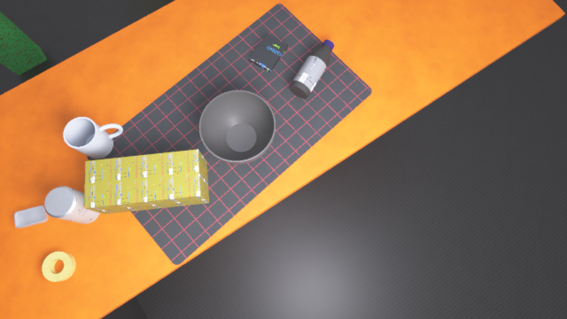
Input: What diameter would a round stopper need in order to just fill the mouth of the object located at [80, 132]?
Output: Approx. 7 cm.
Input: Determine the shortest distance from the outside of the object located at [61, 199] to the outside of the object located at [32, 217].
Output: Approx. 6 cm.
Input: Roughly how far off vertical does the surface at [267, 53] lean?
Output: Approx. 90 degrees.
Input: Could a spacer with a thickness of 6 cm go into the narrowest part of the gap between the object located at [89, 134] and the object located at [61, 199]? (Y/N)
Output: Y.
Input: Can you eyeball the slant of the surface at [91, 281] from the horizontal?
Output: Approx. 0 degrees.
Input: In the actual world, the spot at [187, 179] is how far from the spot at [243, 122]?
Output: Approx. 21 cm.
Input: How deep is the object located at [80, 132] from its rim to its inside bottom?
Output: Approx. 9 cm.
